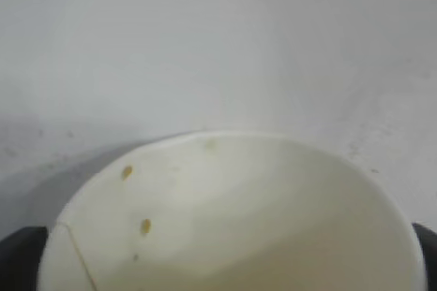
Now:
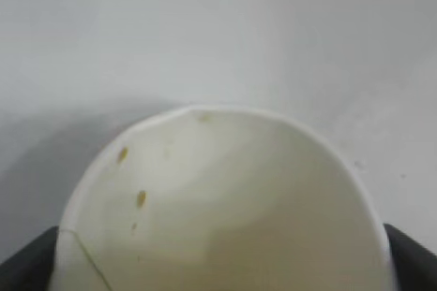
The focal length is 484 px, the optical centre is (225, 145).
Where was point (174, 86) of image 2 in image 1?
[160, 100]
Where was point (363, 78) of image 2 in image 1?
[380, 77]
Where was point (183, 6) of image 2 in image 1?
[162, 7]
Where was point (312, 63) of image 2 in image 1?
[318, 63]
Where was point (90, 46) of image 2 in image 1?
[60, 60]
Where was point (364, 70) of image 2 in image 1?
[380, 68]
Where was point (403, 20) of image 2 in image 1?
[424, 5]
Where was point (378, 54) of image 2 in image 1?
[396, 49]
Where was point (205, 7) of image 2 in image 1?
[188, 6]
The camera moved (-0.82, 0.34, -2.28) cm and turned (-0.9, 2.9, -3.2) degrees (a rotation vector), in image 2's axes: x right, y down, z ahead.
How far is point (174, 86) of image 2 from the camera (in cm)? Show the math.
Same point in image 1: (160, 100)
Lens distortion: small
With the camera's turn undone = (160, 100) rotated by (0.9, -2.9, 3.2) degrees = (138, 88)
Disparity in x = 138 - 174 = -36 px
Pixels from centre = 138 - 225 = -87 px
Depth = (focal length * move right - pixels from centre * move ahead) / disparity = (484 * (-0.82) - (-87) * (-2.28)) / (-36) = (-396.88 - 198.36) / (-36) = -595.24 / (-36) = 16.5 cm
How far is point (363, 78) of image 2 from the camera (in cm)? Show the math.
Same point in image 1: (380, 77)
Lens distortion: small
With the camera's turn undone = (380, 77) rotated by (0.9, -2.9, 3.2) degrees = (357, 78)
Disparity in x = 357 - 363 = -6 px, too small to triangulate
Depth by eye: about 16.6 cm
